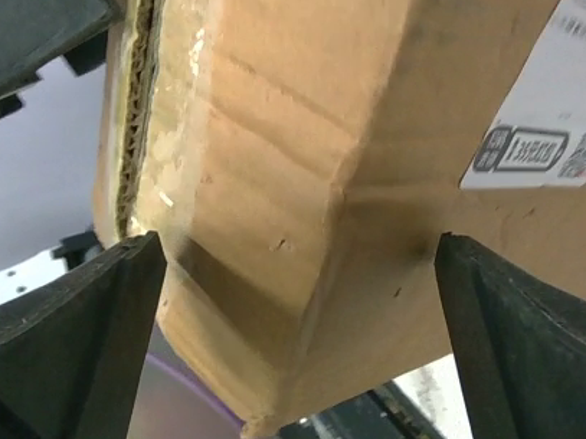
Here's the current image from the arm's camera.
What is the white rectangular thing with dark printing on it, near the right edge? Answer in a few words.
A printed label
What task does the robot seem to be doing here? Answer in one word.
Grasping
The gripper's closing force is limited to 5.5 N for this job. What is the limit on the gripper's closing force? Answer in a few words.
5.5 N
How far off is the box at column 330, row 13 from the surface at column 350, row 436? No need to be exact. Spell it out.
four hundred four millimetres
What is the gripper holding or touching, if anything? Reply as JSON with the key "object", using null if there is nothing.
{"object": "cardboard box"}
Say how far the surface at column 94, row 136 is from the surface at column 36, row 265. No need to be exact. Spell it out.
three hundred eleven millimetres
